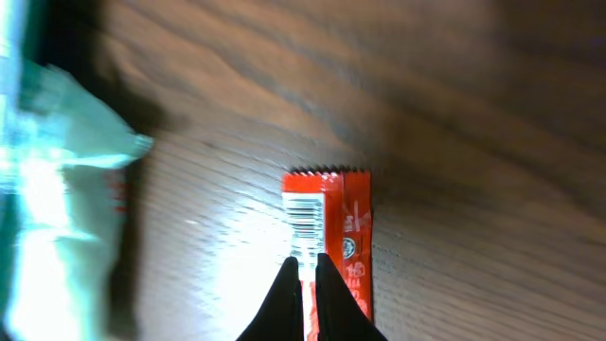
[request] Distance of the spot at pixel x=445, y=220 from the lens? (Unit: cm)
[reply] The spot at pixel x=445, y=220 sits about 12 centimeters away.
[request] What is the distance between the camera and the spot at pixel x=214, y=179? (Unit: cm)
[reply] 13 centimeters from the camera.
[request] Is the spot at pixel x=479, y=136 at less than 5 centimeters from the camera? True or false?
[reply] false
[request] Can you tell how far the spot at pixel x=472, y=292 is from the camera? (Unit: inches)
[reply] I'd say 5 inches.
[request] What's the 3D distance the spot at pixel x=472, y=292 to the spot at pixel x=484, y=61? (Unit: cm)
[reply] Estimated: 9 centimeters.
